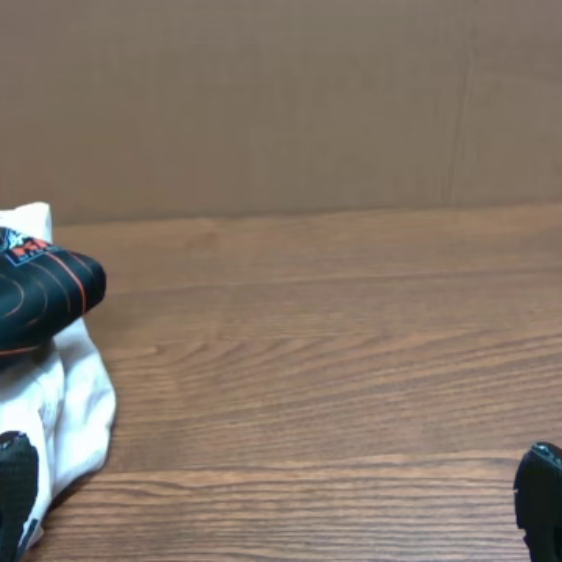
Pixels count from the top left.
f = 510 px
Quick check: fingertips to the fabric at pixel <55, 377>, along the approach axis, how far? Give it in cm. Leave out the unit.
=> 17.9
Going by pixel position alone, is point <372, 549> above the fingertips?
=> no
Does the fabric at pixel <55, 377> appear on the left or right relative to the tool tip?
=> left
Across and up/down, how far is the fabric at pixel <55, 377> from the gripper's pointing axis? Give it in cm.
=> 13.7 to the left / 11.4 down
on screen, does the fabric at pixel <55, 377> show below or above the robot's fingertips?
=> above
